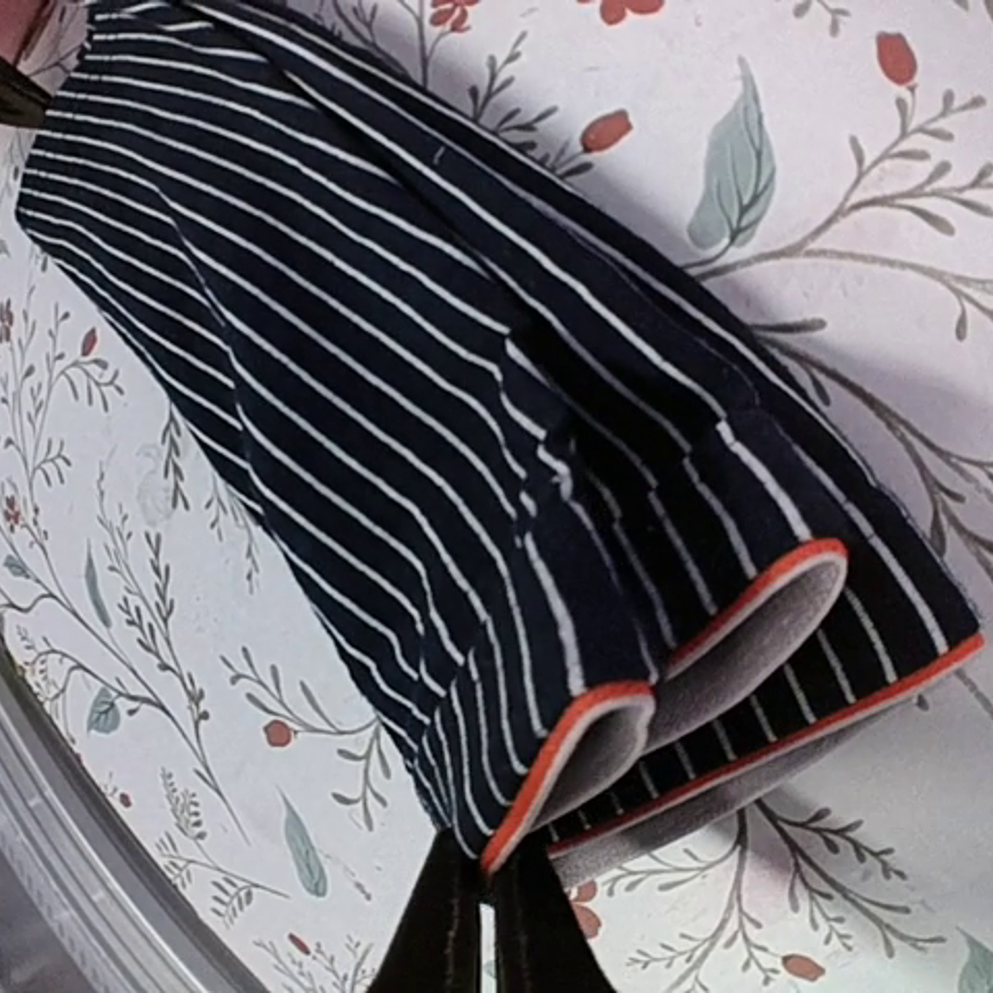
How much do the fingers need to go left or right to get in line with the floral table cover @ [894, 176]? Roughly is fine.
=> Right: 6 cm
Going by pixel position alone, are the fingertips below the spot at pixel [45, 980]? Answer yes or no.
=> No
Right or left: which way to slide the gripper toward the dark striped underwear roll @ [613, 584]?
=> Right
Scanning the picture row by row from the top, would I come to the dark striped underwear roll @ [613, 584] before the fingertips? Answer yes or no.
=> Yes
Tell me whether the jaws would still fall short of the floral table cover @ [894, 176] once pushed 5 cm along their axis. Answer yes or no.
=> No
